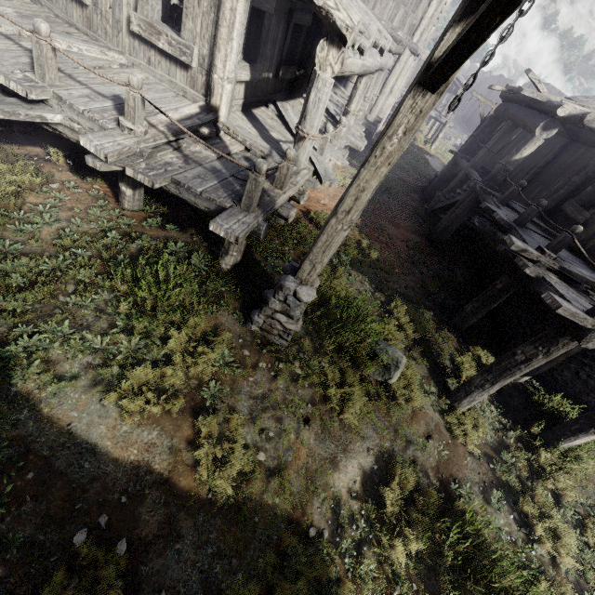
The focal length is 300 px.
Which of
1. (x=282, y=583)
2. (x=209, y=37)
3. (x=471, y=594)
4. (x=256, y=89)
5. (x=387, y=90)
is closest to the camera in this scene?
(x=282, y=583)

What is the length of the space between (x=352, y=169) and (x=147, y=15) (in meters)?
9.63

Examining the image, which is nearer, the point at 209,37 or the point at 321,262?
the point at 321,262

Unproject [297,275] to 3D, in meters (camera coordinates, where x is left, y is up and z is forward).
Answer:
(-0.01, 0.32, 4.38)

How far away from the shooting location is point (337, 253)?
771 centimetres

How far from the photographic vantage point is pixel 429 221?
13016 millimetres

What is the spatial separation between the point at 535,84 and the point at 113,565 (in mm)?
14255

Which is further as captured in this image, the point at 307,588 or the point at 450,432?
the point at 450,432

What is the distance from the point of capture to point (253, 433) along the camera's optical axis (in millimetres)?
4098

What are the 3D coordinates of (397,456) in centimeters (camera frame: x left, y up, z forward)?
(-170, -271, 506)

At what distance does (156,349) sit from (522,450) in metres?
7.25

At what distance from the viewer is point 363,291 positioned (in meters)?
7.03

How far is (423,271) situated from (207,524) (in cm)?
823

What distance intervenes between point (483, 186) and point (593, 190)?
2.89 meters

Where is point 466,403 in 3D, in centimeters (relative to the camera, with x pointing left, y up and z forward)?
(-351, -219, 618)

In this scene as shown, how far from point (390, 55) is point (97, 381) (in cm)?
1570

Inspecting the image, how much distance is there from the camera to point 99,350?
3.72m

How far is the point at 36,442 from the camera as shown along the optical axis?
2.98m

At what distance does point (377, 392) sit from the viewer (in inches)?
228

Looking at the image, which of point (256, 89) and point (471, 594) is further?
point (256, 89)

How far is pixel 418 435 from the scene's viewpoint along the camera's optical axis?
5.57m

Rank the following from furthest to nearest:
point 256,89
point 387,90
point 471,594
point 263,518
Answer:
point 387,90, point 256,89, point 471,594, point 263,518

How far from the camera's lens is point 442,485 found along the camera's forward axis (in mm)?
5145
